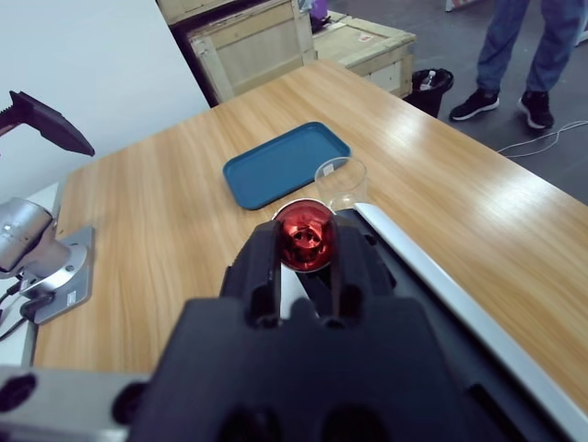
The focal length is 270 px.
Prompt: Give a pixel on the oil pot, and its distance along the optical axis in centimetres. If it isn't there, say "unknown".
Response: unknown

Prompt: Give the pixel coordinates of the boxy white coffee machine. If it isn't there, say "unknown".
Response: unknown

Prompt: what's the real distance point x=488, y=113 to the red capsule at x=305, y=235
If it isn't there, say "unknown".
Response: My estimate is 201.5 centimetres.

